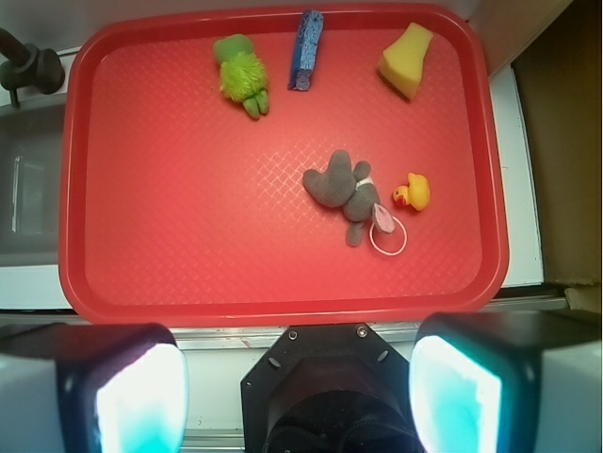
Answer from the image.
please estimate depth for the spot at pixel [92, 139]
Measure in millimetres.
About 308 millimetres

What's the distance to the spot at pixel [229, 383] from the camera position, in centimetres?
About 30 centimetres

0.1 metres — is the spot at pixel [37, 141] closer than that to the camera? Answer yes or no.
No

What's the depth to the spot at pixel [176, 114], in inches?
About 12 inches

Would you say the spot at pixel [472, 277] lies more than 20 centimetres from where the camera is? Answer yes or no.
Yes

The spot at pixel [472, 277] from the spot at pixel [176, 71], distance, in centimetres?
About 36 centimetres

